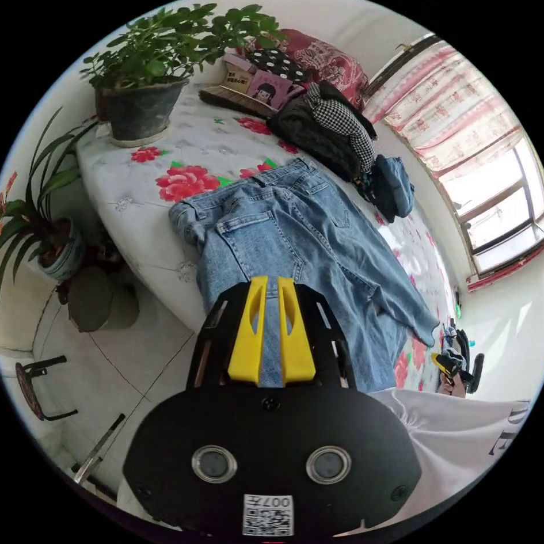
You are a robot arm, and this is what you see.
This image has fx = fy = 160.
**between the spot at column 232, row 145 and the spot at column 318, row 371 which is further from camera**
The spot at column 232, row 145.

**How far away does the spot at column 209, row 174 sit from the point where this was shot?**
About 0.337 m.

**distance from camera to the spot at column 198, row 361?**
About 0.063 m.

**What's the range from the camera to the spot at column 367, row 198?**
About 0.661 m.

